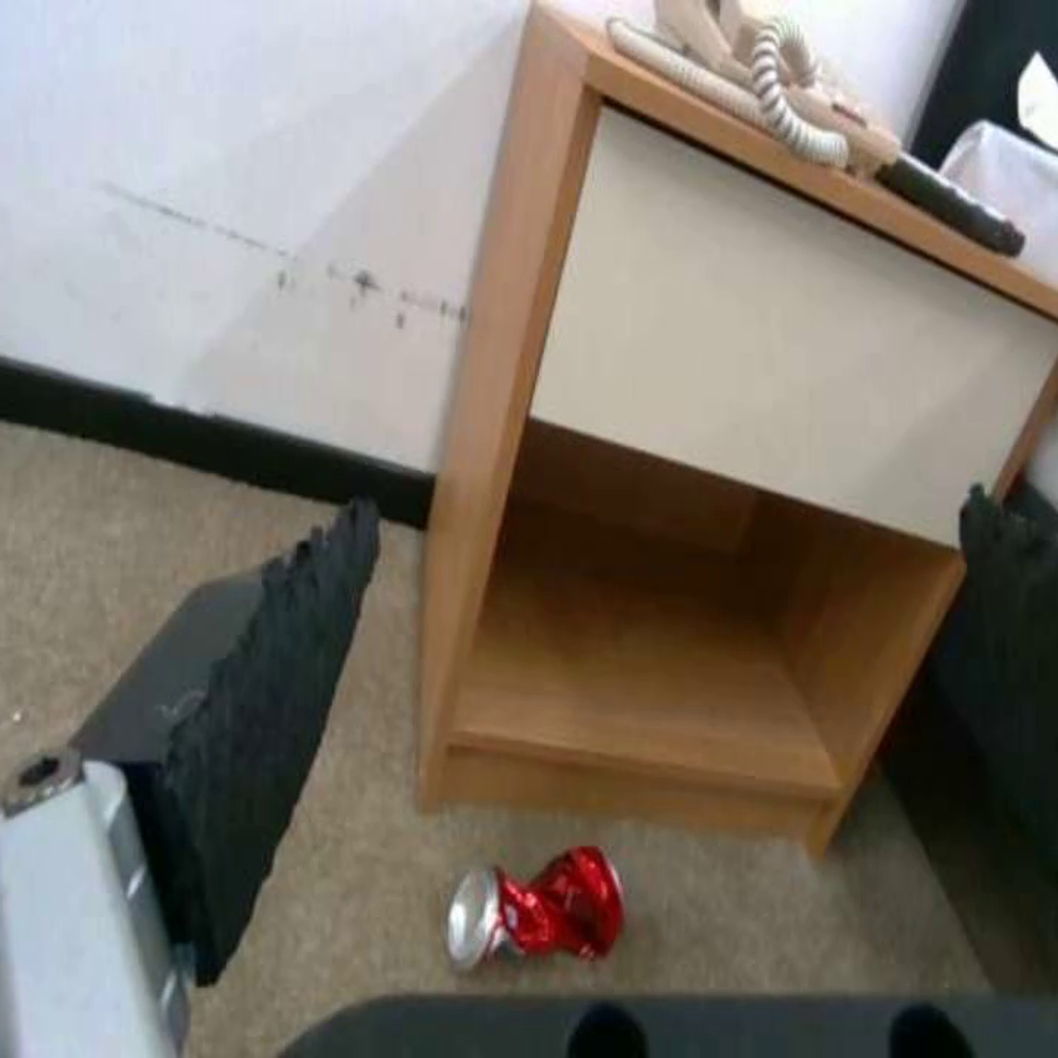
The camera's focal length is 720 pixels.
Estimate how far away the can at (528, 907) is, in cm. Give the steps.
Physical span ≈ 13.0 cm
Opposite edges: (446, 915), (623, 899)
Span in pixels = √((623 - 446)² + (915 - 899)²) = 178 px
Distance from the camera = focal length × physical span / span in pixels = 720 × 13.0 / 178 = 52.6 cm
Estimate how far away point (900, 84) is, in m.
0.73
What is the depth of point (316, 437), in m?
0.78
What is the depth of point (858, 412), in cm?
49.4
